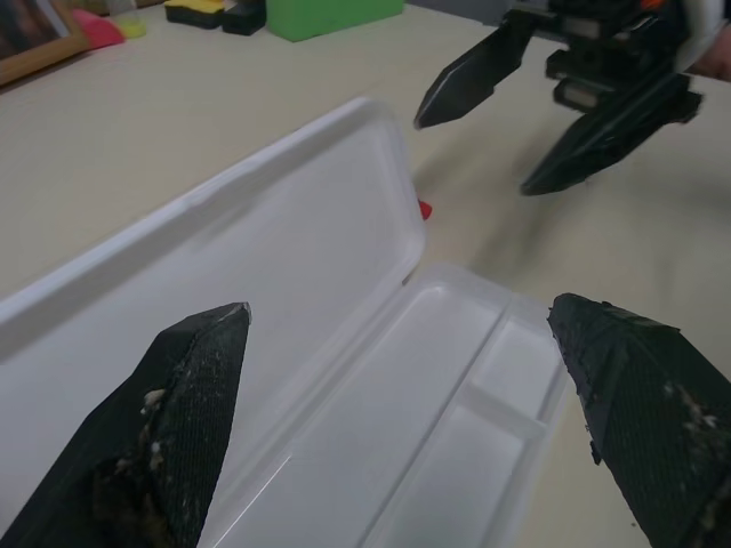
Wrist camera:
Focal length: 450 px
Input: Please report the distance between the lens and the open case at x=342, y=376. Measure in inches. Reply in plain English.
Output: From where the picture was taken, the open case at x=342, y=376 is about 8.3 inches away.
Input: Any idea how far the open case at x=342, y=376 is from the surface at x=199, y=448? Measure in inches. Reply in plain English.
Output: The actual distance between the open case at x=342, y=376 and the surface at x=199, y=448 is close to 5.5 inches.
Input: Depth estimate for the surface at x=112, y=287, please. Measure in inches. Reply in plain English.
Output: The surface at x=112, y=287 is at a depth of 5.1 inches.
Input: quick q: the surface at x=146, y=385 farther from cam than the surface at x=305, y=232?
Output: No.
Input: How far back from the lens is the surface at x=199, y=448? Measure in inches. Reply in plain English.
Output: The surface at x=199, y=448 is at a depth of 2.8 inches.
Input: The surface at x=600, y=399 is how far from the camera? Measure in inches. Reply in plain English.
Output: Along the camera's viewing axis, the surface at x=600, y=399 is 3.2 inches out.
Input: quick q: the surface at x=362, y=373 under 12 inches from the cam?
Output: Yes.
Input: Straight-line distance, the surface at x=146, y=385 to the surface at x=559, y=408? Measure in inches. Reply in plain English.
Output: distance from the surface at x=146, y=385 to the surface at x=559, y=408 is roughly 7.4 inches
